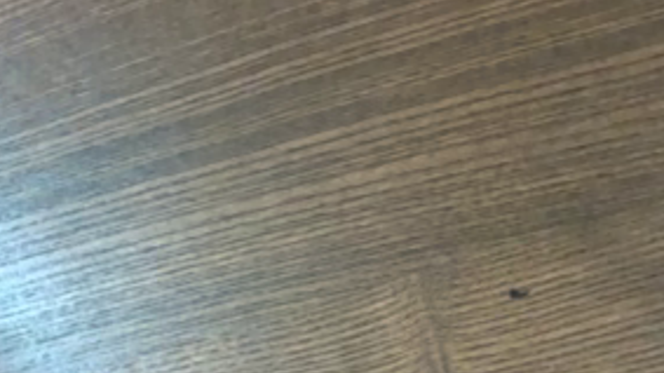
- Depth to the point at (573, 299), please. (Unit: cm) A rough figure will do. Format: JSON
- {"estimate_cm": 20}
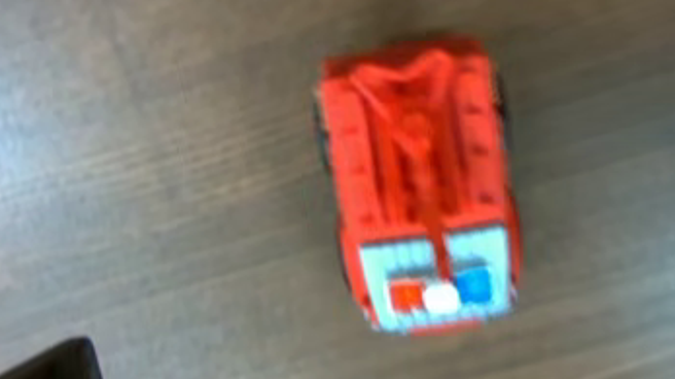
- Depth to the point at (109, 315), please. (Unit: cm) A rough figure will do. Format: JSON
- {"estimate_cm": 26}
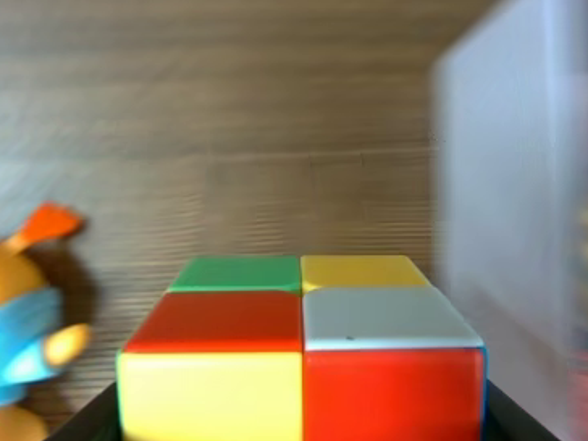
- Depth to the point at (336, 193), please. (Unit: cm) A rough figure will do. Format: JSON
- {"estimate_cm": 21}
